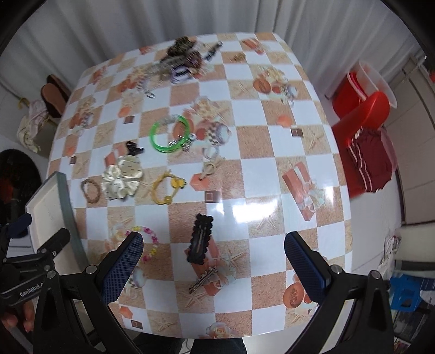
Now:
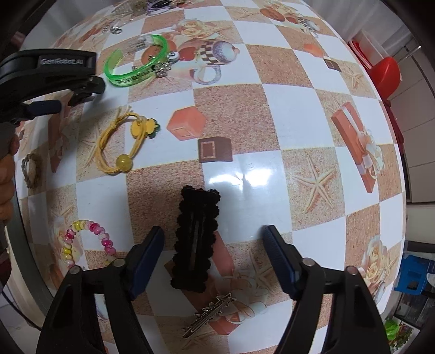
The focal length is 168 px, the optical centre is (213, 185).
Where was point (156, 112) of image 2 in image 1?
[184, 173]
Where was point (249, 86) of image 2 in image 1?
[233, 161]
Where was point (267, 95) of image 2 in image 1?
[242, 166]
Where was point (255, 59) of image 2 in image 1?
[239, 140]
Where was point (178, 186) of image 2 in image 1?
[194, 213]
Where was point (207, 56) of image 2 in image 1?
[212, 138]
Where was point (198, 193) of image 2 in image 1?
[203, 217]
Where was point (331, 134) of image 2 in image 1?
[280, 186]
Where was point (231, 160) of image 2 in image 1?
[220, 202]
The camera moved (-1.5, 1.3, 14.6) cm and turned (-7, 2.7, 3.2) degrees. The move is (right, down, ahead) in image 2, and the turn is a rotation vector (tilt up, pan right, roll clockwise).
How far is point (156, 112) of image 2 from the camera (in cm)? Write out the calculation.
Same point in image 1: (184, 173)
Lens distortion: too large to triangulate
Estimated depth ~ 13.0 cm
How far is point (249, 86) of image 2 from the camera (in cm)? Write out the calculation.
Same point in image 1: (233, 161)
Lens distortion: too large to triangulate
Estimated depth ~ 13.2 cm
